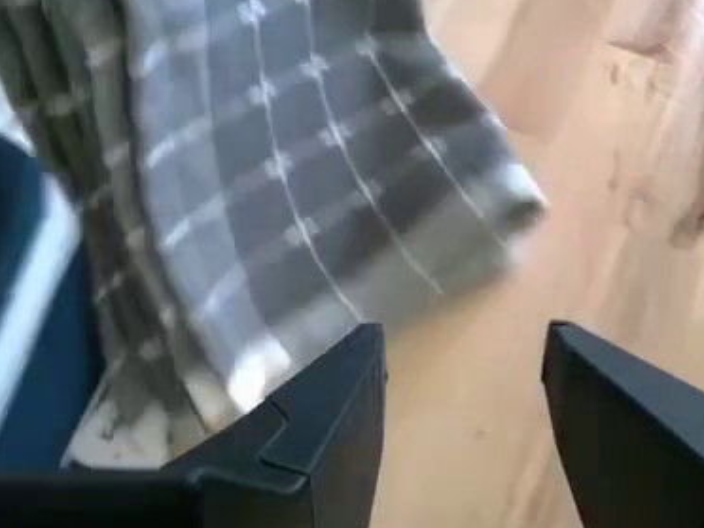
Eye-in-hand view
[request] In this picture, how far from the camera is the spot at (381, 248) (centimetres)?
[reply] Estimated at 27.2 cm.
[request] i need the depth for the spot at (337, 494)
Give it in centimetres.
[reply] Close to 7.0 cm.
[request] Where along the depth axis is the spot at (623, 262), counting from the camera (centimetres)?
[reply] Estimated at 28.2 cm.
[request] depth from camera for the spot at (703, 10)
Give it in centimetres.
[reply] Looks like 34.2 cm.
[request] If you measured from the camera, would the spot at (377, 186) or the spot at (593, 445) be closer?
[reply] Going with the spot at (593, 445).
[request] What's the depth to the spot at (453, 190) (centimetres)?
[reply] Around 27.8 cm.
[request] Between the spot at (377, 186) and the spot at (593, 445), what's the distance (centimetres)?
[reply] approx 20.1 cm
